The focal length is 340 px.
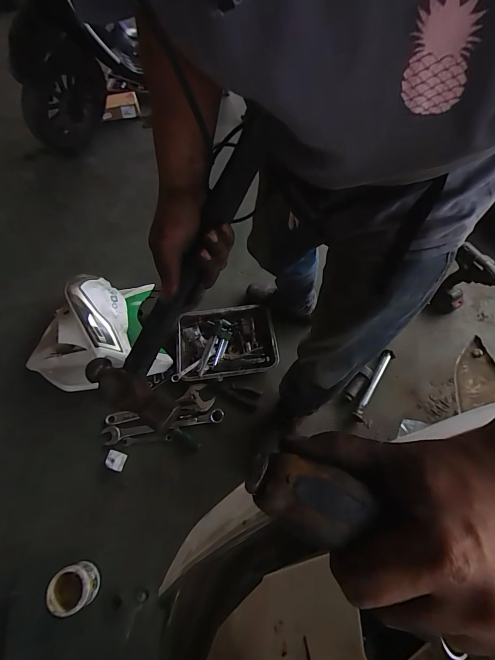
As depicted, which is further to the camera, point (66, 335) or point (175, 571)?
point (66, 335)

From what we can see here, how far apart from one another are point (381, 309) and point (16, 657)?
3.978ft

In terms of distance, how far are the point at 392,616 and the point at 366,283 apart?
0.416m

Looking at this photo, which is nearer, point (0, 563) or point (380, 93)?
point (380, 93)

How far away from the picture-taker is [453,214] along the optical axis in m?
0.411

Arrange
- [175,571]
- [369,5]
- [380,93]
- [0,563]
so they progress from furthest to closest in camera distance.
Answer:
[0,563], [175,571], [380,93], [369,5]

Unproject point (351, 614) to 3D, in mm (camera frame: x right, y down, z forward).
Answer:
(68, 185, 220)

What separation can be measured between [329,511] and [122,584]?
3.438 feet

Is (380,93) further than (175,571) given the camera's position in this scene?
No

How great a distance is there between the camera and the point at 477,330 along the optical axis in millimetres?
1223

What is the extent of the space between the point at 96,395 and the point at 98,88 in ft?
4.649

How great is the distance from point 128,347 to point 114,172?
42.58 inches

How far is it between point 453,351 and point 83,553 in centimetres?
145.2

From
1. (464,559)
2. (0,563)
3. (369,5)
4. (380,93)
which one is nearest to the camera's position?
(464,559)

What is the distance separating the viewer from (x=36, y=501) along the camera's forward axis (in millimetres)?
1036

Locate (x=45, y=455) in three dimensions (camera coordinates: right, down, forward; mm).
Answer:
(-663, 412, 1115)

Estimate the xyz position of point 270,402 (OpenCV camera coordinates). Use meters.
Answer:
(0.076, 0.237, 1.109)

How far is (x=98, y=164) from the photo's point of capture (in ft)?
5.487

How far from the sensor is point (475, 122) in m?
0.200

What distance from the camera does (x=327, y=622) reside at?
0.223 m

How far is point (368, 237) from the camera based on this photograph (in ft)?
1.482

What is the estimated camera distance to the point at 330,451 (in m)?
0.181

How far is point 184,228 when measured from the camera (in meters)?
0.325
